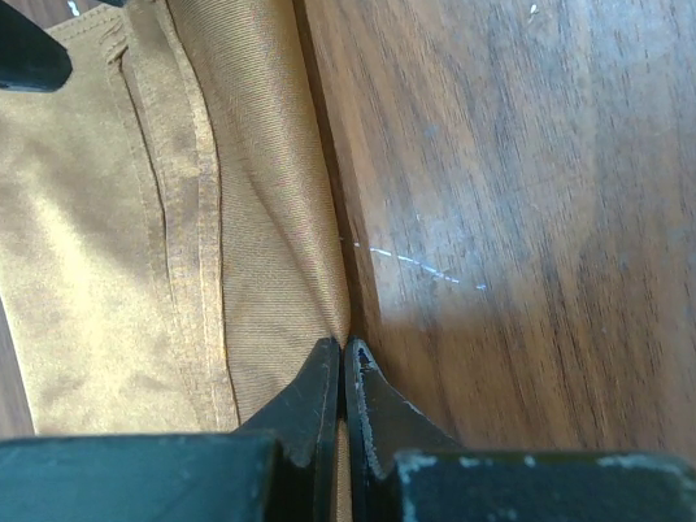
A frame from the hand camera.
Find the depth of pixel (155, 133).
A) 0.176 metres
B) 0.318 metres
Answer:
A)
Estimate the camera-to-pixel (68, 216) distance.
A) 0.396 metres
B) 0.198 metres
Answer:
B)
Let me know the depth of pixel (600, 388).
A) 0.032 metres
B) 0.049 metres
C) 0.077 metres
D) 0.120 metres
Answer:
D)
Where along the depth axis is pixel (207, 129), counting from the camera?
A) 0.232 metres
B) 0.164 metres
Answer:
B)
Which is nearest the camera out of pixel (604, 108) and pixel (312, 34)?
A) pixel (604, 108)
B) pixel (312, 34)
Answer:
A)
